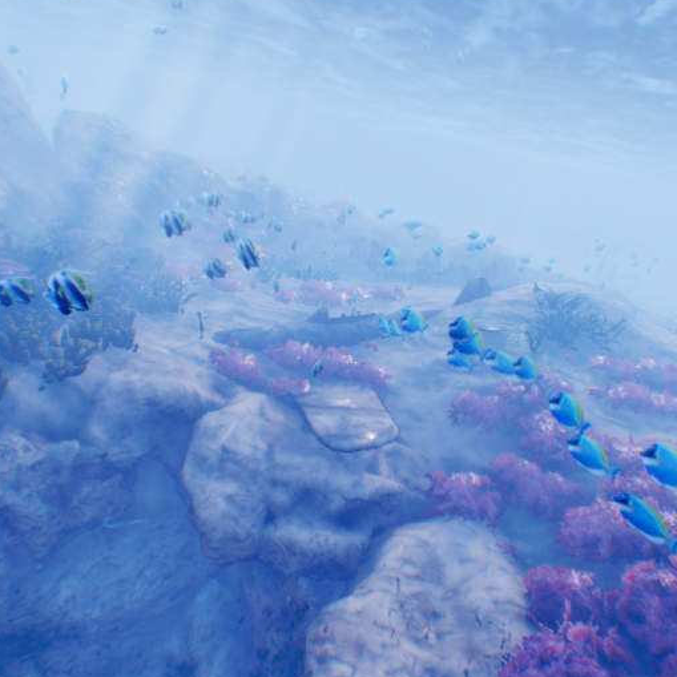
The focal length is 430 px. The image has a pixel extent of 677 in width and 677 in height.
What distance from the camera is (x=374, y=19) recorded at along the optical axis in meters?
20.4

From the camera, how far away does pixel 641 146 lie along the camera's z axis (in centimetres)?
3638

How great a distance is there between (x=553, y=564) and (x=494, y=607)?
1.42m

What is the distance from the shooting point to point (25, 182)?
60.3 ft

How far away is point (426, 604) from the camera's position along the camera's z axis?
7.33 metres

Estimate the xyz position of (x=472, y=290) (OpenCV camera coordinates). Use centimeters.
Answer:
(522, -187, 1616)

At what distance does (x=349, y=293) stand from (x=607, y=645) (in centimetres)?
1454

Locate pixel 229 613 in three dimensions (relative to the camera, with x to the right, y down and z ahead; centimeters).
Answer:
(-246, 627, 1012)

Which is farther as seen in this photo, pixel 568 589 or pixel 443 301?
pixel 443 301

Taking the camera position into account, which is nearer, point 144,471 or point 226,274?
point 144,471

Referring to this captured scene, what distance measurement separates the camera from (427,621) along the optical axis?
23.3ft

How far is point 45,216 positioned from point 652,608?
21.4m

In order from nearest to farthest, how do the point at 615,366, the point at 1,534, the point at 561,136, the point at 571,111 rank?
the point at 1,534
the point at 615,366
the point at 571,111
the point at 561,136

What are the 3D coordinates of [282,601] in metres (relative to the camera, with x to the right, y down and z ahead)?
(-1.03, 4.98, 8.35)

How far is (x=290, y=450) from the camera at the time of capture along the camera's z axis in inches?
373

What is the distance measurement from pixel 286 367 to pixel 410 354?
3973mm

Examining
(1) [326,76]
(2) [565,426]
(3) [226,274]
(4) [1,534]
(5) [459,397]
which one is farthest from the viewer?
(1) [326,76]

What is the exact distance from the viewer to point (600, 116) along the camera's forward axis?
1142 inches

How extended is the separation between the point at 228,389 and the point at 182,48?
140ft

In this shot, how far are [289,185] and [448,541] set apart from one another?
4564 centimetres

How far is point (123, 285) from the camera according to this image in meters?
15.0

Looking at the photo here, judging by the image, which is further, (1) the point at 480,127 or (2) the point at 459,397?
(1) the point at 480,127

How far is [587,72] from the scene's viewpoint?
2076 centimetres
